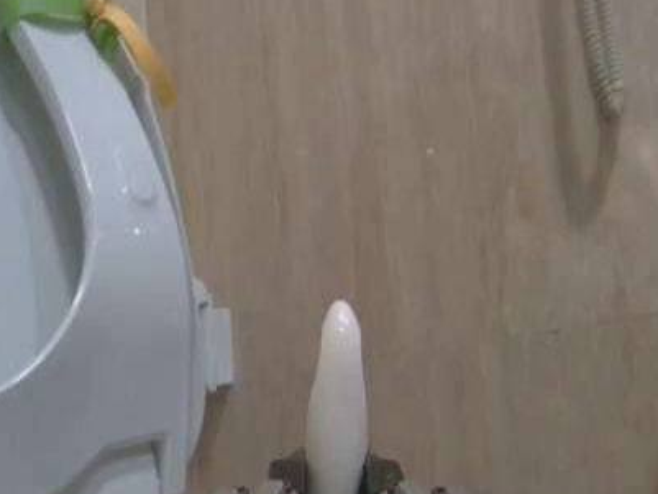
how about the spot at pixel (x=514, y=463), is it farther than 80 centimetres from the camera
no
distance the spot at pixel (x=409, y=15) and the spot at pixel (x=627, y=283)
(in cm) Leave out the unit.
35.3
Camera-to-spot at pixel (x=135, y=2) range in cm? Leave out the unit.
95.5
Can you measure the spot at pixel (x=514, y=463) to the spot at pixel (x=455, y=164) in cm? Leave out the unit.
26.9
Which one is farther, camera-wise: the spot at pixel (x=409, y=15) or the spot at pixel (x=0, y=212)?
spot at pixel (x=409, y=15)
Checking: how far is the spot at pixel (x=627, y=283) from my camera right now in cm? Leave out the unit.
54.2
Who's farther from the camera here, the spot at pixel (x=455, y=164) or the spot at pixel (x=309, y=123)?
spot at pixel (x=309, y=123)
